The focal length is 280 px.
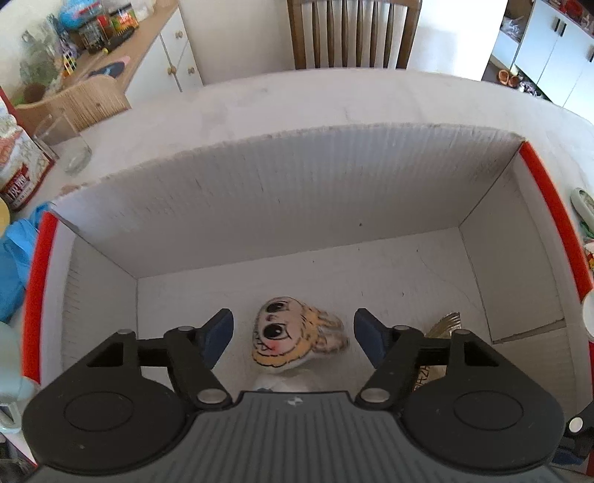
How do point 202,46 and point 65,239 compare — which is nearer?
point 65,239

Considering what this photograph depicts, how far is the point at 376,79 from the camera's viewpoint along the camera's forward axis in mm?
302

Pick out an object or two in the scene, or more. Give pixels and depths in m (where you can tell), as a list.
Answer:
- table (297,107): 0.280 m
- empty glass (69,146)
- box (297,193): 0.146 m
- wooden chair (359,33): 0.728 m
- bunny toy (293,340): 0.148 m

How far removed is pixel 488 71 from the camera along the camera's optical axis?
1.677 meters

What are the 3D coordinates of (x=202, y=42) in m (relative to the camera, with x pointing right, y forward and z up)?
(-0.313, 0.722, 0.699)

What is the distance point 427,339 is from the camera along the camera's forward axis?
0.089 meters

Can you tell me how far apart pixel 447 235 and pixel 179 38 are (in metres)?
0.838

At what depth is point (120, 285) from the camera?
17.5 cm

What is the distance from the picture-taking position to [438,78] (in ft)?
1.012

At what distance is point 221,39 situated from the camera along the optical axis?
73.1 centimetres

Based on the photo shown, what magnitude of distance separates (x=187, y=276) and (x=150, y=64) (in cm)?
47.3

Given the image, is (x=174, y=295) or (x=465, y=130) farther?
(x=174, y=295)

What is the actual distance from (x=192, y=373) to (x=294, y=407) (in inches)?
1.23

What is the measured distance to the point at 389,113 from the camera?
0.272 m

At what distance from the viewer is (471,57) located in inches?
33.68

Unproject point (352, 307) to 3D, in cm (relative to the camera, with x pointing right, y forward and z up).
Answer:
(4.0, 18.7, -4.1)

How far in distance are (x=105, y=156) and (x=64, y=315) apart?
250 millimetres

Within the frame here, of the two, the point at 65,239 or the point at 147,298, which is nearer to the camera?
the point at 65,239
